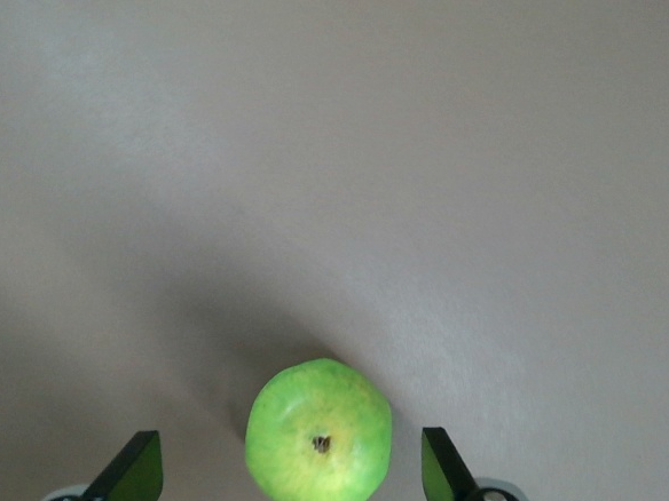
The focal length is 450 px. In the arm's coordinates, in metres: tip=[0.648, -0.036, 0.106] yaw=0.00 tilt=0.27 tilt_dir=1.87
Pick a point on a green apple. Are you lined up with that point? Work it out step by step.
Green apple: pixel (320, 423)
Where the gripper would land: (304, 417)
Gap right in the picture ≈ 0.008 m
Gap up in the picture ≈ -0.003 m
Picture right, in the arm's axes = (cos(yaw), sin(yaw)) = (cos(0.00), sin(0.00)) = (1.000, 0.000)
Picture up, in the arm's axes = (-sin(yaw), cos(yaw)) = (0.000, 1.000)
Move = gap right × picture right + gap up × picture up = 0.008 × (1.000, 0.000) + (-0.003) × (0.000, 1.000) = (0.008, -0.003) m
Goal = tip + move = (0.648, -0.036) + (0.008, -0.003) = (0.656, -0.039) m
Length of the move = √(0.008² + (-0.003)²) = 0.009 m
Lined up (within 0.02 m)? 0.009 < 0.02, so yes
